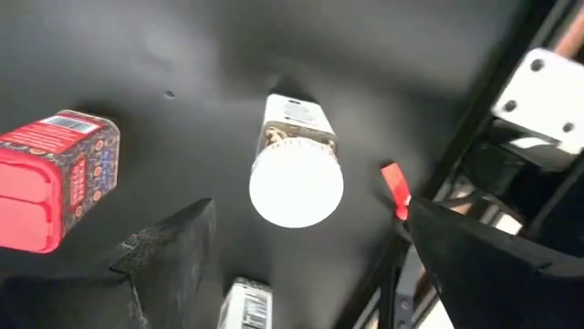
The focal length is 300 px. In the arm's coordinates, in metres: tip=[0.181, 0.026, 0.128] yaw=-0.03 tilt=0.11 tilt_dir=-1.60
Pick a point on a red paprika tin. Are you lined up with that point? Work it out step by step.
Red paprika tin: at (55, 178)
Where the gripper would land: (313, 172)
Error right in the image ≈ -0.145 m
Error up in the image ≈ -0.017 m
Image right, in the arm's axes = (cos(yaw), sin(yaw)) = (cos(-0.03), sin(-0.03)) = (1.000, -0.030)
Image up, in the arm's axes = (-sin(yaw), cos(yaw)) = (0.030, 1.000)
Move = error right · image right + error up · image up = -0.145 · (1.000, -0.030) + (-0.017) · (0.030, 1.000) = (-0.146, -0.013) m
Goal = tip + move = (0.181, 0.026) + (-0.146, -0.013) = (0.035, 0.013) m
Length of the move = √((-0.146)² + (-0.013)²) = 0.147 m
Lined up (within 0.02 m)? 0.147 ≥ 0.02, so no
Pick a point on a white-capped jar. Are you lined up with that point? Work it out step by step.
White-capped jar: at (294, 178)
Where the gripper would land: (313, 172)
Error right in the image ≈ -0.009 m
Error up in the image ≈ -0.003 m
Image right, in the arm's axes = (cos(yaw), sin(yaw)) = (cos(-0.03), sin(-0.03)) = (1.000, -0.030)
Image up, in the arm's axes = (-sin(yaw), cos(yaw)) = (0.030, 1.000)
Move = error right · image right + error up · image up = -0.009 · (1.000, -0.030) + (-0.003) · (0.030, 1.000) = (-0.009, -0.003) m
Goal = tip + move = (0.181, 0.026) + (-0.009, -0.003) = (0.172, 0.023) m
Length of the move = √((-0.009)² + (-0.003)²) = 0.009 m
Lined up (within 0.02 m)? 0.009 < 0.02, so yes
